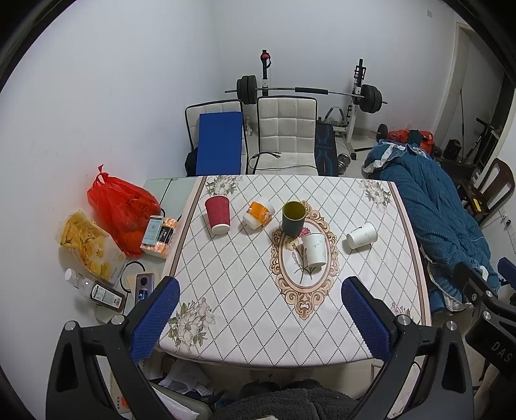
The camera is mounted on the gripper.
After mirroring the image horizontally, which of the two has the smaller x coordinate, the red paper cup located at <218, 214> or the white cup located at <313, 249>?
the white cup
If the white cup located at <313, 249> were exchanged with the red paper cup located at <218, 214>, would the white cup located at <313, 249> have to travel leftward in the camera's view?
yes
